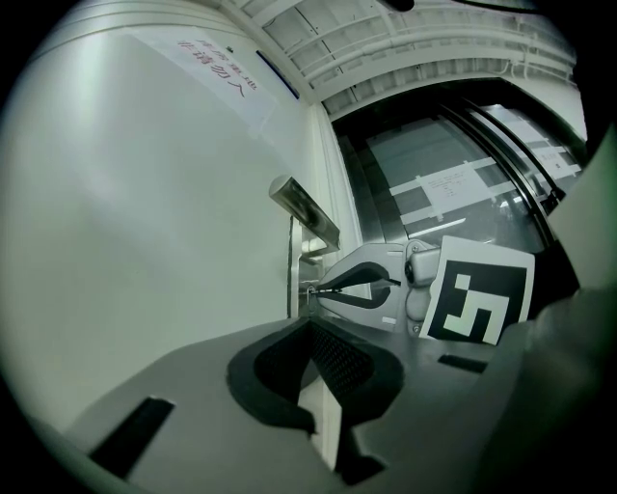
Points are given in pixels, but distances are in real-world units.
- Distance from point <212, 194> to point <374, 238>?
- It comes to 525 mm.
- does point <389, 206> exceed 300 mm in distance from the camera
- Yes.
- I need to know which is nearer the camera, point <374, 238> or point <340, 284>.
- That would be point <340, 284>.
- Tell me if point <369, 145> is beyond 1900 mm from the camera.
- No.
